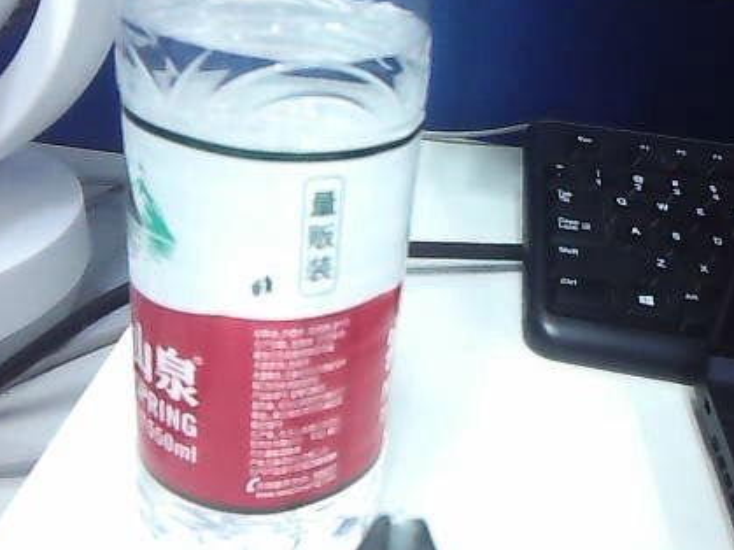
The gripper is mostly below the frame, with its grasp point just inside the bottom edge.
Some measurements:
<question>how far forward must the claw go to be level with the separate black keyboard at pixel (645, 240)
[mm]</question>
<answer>234 mm</answer>
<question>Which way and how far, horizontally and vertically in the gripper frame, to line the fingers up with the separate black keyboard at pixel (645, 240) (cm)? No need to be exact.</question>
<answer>8 cm right, 10 cm down</answer>
